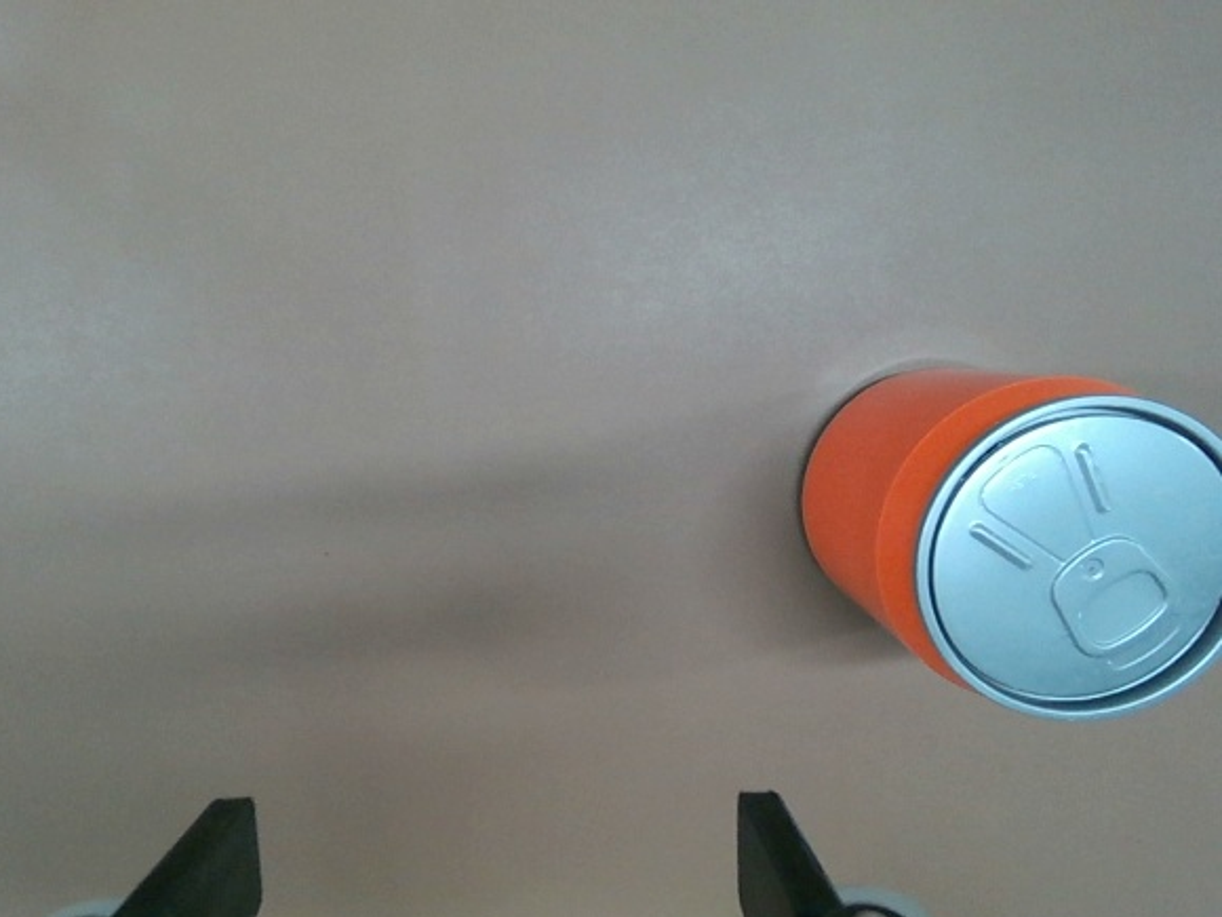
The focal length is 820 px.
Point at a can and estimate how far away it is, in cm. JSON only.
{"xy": [1022, 525], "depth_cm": 39.8}
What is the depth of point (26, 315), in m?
0.609
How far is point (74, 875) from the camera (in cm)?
70.8
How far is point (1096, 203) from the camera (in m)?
0.556
